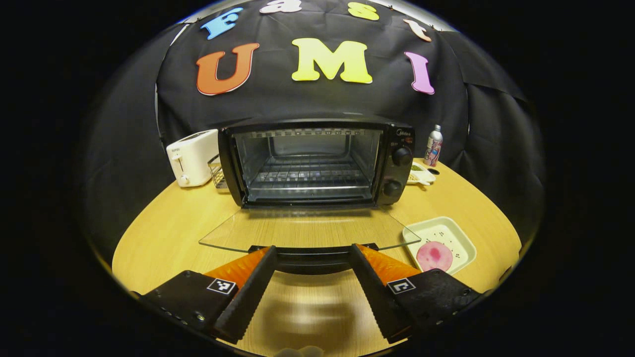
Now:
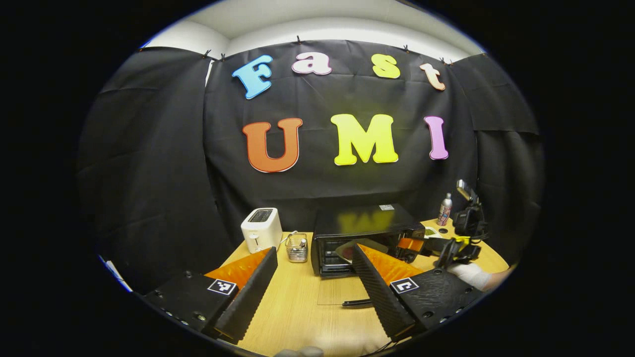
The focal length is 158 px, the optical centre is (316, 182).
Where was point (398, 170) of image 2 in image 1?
[371, 91]
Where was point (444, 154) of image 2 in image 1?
[430, 90]
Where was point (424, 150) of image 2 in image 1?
[404, 80]
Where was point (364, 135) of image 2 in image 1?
[331, 55]
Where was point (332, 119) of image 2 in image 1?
[294, 41]
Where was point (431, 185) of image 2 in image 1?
[414, 120]
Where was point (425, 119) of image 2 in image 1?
[406, 53]
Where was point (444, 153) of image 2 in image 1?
[430, 89]
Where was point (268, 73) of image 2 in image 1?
[234, 18]
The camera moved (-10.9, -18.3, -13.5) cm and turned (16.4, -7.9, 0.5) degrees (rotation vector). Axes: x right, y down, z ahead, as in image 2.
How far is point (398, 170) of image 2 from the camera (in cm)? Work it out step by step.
Same point in image 1: (371, 91)
Lens distortion: too large to triangulate
Depth by eye ~ 70.8 cm
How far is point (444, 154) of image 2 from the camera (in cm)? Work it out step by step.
Same point in image 1: (430, 90)
Lens distortion: too large to triangulate
Depth by eye ~ 67.9 cm
